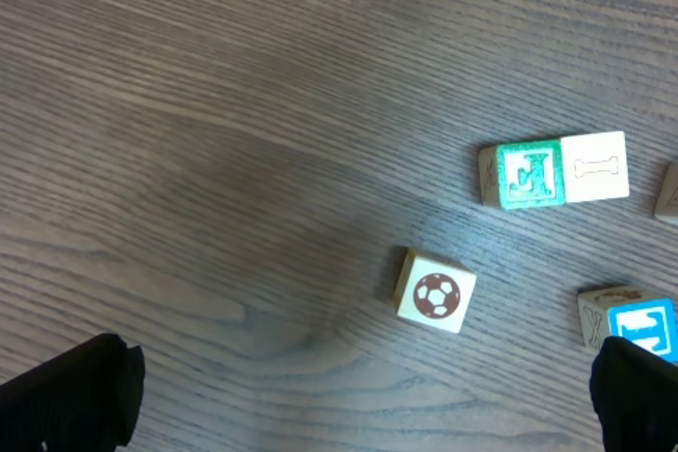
Q: In pixel coordinates with the origin at the top-left and y increasing downward, which has the larger y value: the green-faced cube at pixel [521, 166] or the ball-marked cube at pixel [434, 290]?
A: The ball-marked cube
Q: Should a centred tool travel away from or towards the right side of the frame to grab the green-faced cube at pixel [521, 166]?
A: Towards
